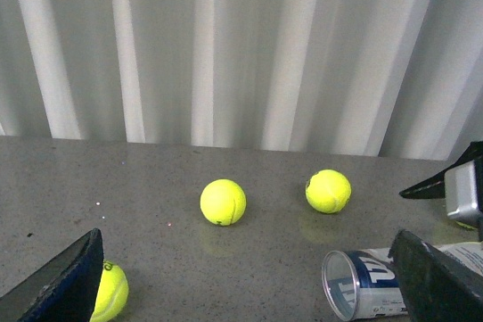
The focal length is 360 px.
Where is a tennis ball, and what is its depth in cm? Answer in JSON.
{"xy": [224, 200], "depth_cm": 50.2}
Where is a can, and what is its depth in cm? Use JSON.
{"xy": [362, 290], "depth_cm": 35.8}
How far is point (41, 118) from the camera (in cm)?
75.2
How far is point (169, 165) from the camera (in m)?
0.672
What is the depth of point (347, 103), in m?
0.700
